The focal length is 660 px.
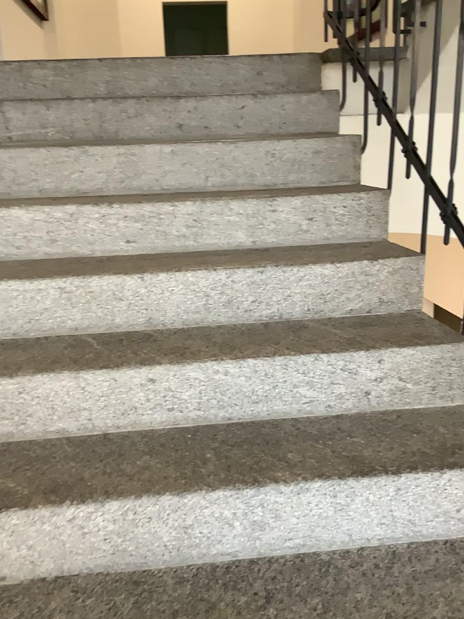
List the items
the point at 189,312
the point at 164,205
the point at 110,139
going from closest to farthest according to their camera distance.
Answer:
the point at 189,312 < the point at 164,205 < the point at 110,139

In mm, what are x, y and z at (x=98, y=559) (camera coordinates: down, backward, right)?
(447, -1176, -239)

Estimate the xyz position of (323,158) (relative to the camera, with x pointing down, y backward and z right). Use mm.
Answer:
(-517, -2304, 315)

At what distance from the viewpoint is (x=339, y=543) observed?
130 cm

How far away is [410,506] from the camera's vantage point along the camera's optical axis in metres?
1.30

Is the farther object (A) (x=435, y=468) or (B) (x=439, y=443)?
(B) (x=439, y=443)

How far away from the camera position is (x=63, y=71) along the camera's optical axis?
2.73m

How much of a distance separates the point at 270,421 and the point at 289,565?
1.42 ft

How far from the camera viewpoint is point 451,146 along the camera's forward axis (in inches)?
87.9

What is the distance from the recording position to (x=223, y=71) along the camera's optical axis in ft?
9.32

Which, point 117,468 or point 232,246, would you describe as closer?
point 117,468

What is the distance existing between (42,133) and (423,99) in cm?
153

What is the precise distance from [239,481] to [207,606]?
0.77 ft

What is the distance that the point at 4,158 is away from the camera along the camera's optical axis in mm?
2222

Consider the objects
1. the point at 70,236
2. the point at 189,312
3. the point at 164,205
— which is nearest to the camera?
the point at 189,312

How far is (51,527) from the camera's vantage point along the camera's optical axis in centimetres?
125

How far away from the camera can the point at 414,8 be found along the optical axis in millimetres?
2578

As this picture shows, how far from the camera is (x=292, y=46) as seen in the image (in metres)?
3.29

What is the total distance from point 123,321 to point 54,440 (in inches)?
16.0

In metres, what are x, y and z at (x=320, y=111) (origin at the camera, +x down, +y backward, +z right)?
(-0.77, -2.63, 0.35)

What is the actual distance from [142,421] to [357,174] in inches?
49.9

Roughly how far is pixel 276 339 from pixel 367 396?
26 centimetres

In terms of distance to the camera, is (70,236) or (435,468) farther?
(70,236)
